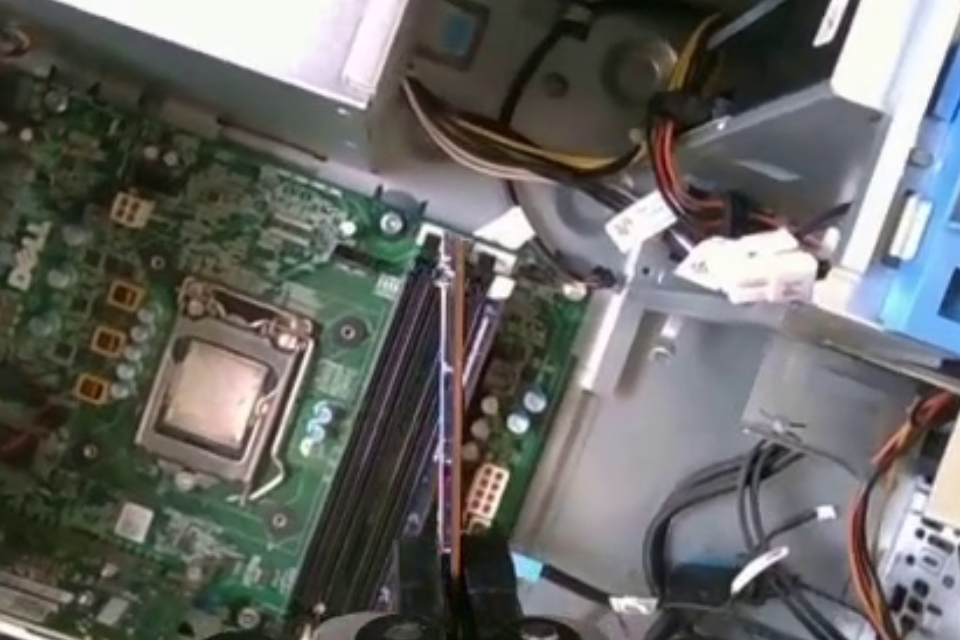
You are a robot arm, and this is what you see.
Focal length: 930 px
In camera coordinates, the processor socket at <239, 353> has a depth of 33.8 centimetres.
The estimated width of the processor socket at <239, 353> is 4.8 centimetres.
